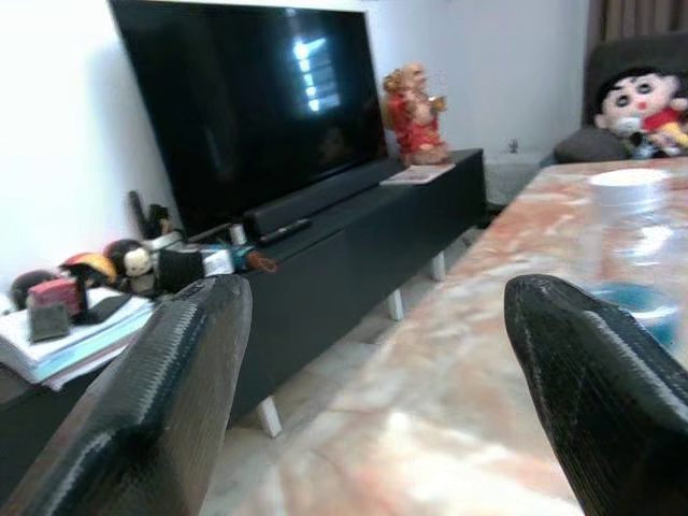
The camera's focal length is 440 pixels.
From the lens, the spot at pixel (633, 355) is about 6.2 centimeters away.
From the lens, the spot at pixel (488, 399) is about 27.7 centimeters away.
From the lens, the spot at pixel (624, 366) is about 6.2 centimeters away.
From the lens, the spot at pixel (424, 395) is about 29.2 centimeters away.
From the lens, the spot at pixel (472, 346) is about 33.2 centimeters away.
From the lens, the spot at pixel (504, 238) is about 52.5 centimeters away.
